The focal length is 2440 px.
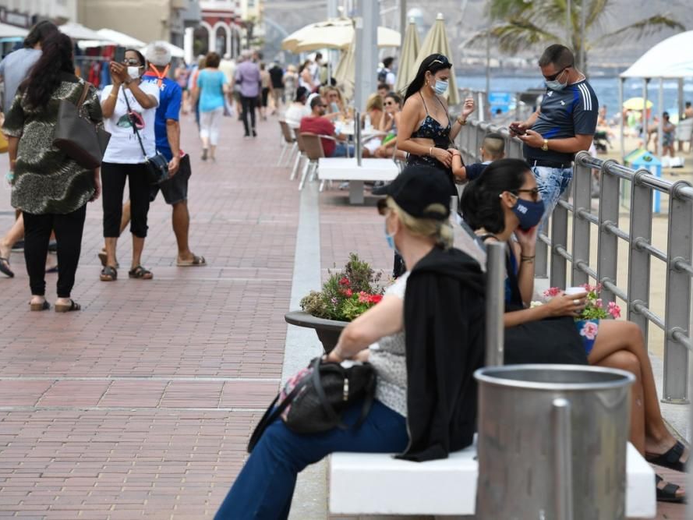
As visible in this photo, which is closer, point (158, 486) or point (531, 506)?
point (531, 506)

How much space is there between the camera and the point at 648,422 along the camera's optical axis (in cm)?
873

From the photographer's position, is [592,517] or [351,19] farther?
[351,19]

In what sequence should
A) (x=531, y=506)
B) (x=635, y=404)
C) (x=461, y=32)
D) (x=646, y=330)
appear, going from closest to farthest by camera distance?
(x=531, y=506)
(x=635, y=404)
(x=646, y=330)
(x=461, y=32)

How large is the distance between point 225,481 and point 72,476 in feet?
1.96

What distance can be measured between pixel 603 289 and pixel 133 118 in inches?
219

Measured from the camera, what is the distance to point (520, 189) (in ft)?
27.4

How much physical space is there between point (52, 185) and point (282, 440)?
8.84m

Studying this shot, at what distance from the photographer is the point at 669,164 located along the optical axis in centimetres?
4586

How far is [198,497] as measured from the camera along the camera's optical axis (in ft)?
29.7

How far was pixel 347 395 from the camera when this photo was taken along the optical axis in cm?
701

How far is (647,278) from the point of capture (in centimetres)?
1229

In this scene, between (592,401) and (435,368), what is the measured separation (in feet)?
3.76

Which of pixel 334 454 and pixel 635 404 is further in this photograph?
pixel 635 404

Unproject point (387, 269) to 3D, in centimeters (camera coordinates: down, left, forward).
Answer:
(7, -33, 1930)

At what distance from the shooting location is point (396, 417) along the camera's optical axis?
7.04m

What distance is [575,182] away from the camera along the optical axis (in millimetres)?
15169

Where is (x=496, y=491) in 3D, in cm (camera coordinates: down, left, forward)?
(55, -36, 578)

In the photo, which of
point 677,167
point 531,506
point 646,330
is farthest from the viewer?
point 677,167

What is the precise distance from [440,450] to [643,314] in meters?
5.58

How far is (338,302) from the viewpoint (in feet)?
34.1

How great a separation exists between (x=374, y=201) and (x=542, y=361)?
22.8 metres

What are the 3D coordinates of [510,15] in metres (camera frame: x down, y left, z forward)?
(-6.52, -4.38, 64.94)
